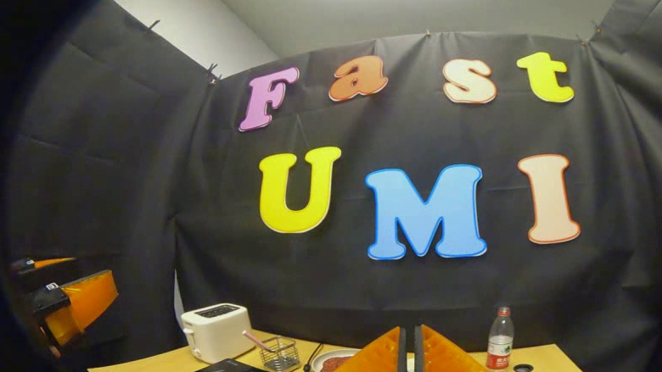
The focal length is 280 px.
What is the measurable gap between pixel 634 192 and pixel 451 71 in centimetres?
78.6

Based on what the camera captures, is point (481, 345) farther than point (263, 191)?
No

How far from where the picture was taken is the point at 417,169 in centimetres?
79.6

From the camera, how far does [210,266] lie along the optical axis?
3.320 ft

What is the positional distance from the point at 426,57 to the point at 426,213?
0.69 meters

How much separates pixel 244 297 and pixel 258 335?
0.17m

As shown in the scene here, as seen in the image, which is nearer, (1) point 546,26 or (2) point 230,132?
(2) point 230,132

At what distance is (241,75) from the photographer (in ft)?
4.08

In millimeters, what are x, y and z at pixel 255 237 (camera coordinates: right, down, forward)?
(-288, 207, 983)

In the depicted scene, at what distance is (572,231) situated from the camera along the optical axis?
0.54m

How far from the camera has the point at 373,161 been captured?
86.6cm

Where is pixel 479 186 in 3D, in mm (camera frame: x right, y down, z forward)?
(421, -7, 703)

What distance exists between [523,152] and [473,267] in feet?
1.39

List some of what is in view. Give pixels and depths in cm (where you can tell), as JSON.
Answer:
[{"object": "white plate", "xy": [331, 362], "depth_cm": 61.9}, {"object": "small wire basket", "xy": [277, 354]}]

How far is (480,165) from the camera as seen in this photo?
2.345ft

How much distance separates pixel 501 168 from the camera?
26.97 inches

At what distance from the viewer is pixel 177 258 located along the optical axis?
102.0 centimetres
